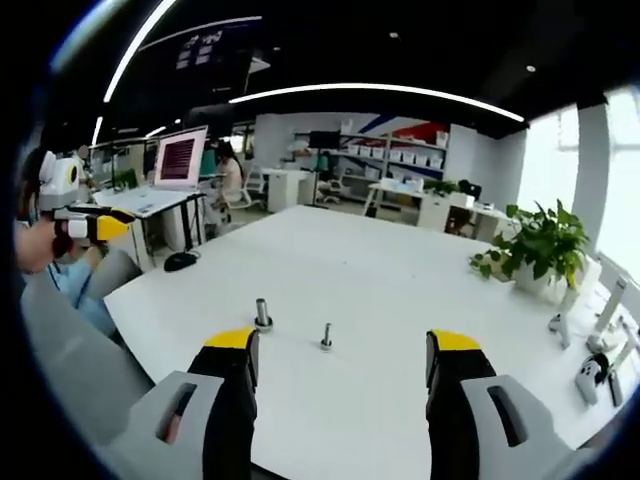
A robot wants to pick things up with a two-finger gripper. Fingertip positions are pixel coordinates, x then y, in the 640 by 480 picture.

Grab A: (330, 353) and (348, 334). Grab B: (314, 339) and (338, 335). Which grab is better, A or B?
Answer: B

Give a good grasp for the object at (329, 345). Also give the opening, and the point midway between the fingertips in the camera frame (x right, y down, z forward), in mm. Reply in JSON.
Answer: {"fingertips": [[323, 326], [331, 350]], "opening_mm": 56, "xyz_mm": [-13, 165, 331]}

